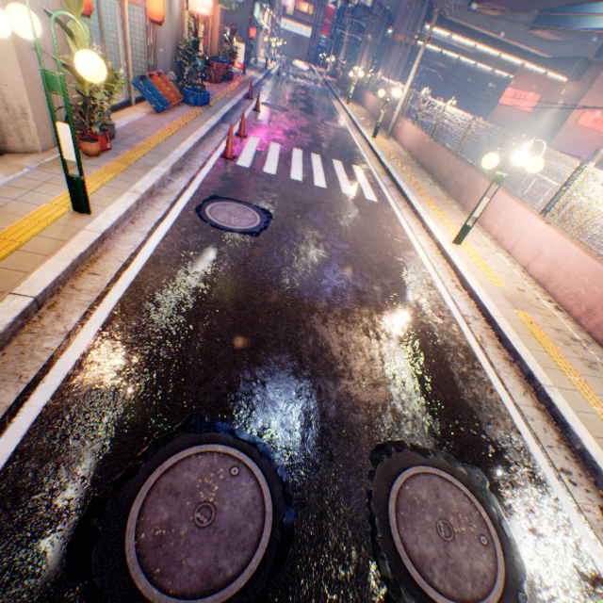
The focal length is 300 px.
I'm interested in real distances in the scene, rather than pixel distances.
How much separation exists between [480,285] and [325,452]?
484 centimetres

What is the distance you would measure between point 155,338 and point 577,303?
728 cm

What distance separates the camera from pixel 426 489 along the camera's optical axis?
287 centimetres

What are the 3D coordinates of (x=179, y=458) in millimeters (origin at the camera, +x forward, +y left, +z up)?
(2525, 1022, -1314)

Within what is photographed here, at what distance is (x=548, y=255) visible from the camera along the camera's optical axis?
6.49 m

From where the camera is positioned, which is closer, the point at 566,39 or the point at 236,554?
the point at 236,554

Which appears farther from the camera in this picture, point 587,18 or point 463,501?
point 587,18

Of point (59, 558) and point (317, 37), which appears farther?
point (317, 37)

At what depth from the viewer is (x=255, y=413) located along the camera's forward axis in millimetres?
2996

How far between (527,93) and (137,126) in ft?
137

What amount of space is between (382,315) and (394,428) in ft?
6.21

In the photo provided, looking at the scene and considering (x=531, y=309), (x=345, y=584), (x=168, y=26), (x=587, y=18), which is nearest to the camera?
(x=345, y=584)

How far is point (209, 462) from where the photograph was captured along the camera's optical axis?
256cm

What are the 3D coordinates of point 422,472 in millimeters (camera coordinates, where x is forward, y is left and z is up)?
(2984, -1198, -1693)

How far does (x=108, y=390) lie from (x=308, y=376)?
1994 mm

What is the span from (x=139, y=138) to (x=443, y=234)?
7.65m

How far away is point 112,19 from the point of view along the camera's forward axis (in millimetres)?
9055

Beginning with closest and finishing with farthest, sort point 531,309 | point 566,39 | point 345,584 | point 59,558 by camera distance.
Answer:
1. point 59,558
2. point 345,584
3. point 531,309
4. point 566,39

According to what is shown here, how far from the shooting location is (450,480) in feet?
9.82

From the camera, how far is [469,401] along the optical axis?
385 cm

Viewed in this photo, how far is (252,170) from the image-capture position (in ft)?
26.5

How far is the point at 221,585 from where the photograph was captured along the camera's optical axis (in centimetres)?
203

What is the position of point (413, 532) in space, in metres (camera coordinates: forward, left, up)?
(2.56, -0.95, -1.97)
